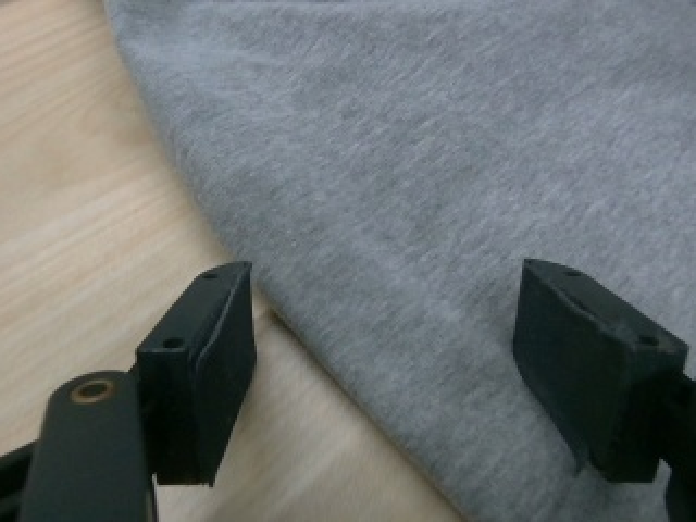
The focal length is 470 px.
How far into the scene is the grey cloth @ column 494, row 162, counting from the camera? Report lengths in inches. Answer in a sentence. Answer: The range from the camera to the grey cloth @ column 494, row 162 is 4.5in.
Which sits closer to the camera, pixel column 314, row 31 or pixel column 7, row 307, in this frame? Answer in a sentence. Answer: Between pixel column 314, row 31 and pixel column 7, row 307, the lens is nearest to pixel column 7, row 307.
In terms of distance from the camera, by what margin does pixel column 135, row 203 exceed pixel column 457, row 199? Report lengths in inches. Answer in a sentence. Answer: Along the optical axis, pixel column 135, row 203 is offset behind pixel column 457, row 199 by 0.8in.
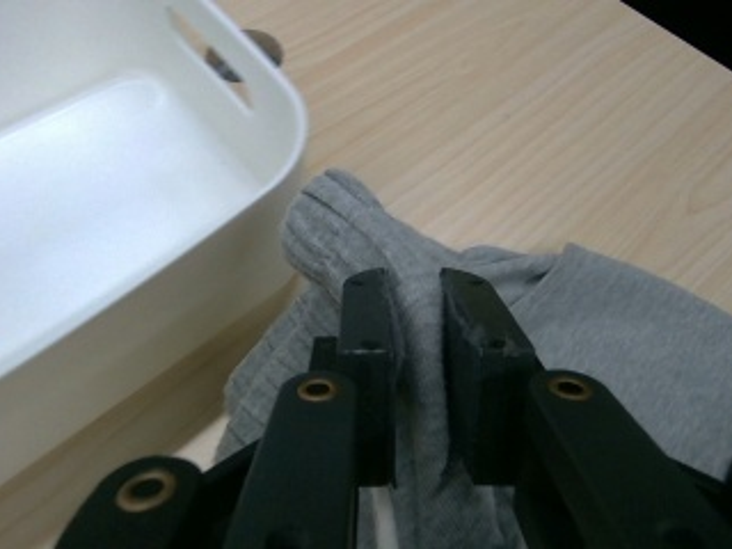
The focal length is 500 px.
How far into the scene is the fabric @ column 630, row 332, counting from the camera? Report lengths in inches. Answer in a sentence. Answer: The range from the camera to the fabric @ column 630, row 332 is 9.5in.
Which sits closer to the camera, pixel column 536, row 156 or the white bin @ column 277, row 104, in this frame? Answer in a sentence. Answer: Between pixel column 536, row 156 and the white bin @ column 277, row 104, the lens is nearest to the white bin @ column 277, row 104.
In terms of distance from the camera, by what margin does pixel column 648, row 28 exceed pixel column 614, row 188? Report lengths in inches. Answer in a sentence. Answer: Along the optical axis, pixel column 648, row 28 is offset behind pixel column 614, row 188 by 2.7in.
